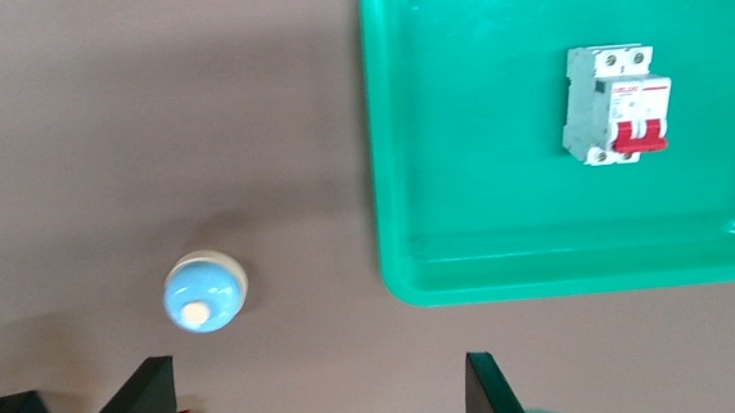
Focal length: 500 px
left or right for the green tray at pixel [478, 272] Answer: right
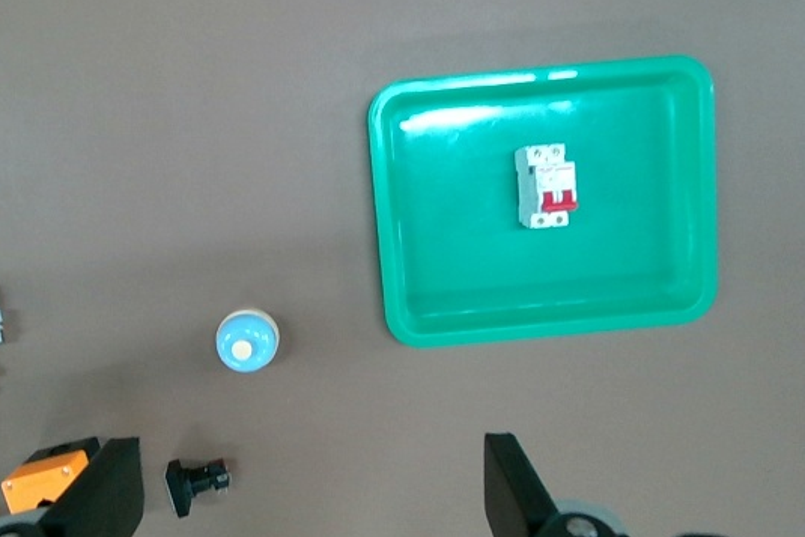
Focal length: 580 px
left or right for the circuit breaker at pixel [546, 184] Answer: right
